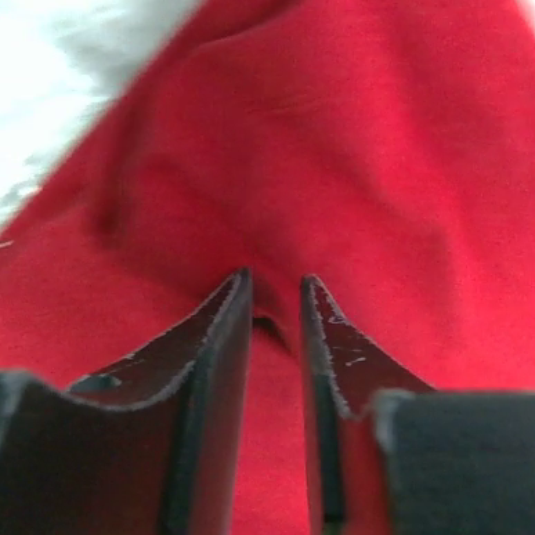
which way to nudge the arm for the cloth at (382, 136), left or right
Right.
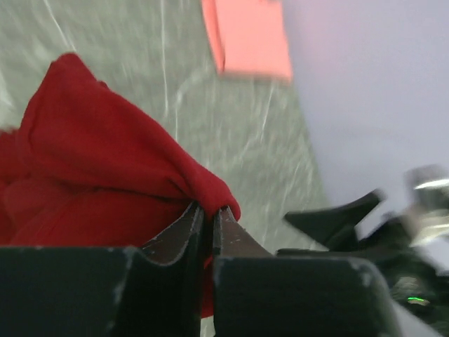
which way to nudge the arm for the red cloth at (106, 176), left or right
Left.
